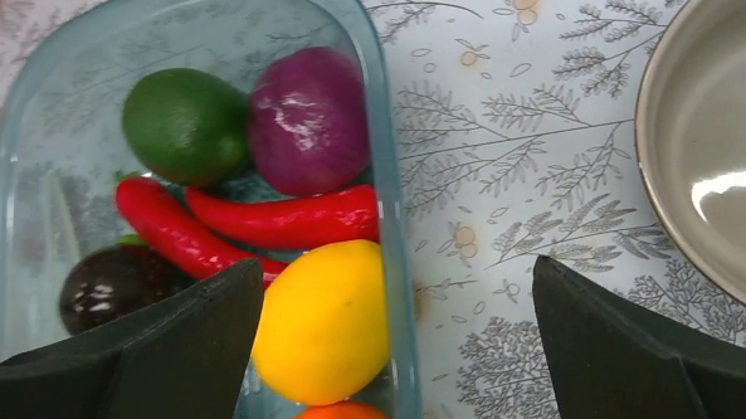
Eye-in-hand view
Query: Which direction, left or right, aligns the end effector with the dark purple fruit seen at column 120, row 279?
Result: Left
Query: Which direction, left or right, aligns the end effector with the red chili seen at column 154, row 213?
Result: Left
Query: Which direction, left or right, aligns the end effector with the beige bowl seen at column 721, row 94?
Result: Right
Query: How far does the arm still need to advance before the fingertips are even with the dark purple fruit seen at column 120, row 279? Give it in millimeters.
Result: Approximately 60 millimeters
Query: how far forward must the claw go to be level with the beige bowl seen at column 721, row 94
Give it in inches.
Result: Approximately 3.8 inches
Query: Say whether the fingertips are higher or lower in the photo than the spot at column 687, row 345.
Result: Higher
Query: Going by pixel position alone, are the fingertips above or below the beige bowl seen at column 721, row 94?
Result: Below
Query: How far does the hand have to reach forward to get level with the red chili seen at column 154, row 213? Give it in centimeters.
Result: Approximately 9.8 centimeters
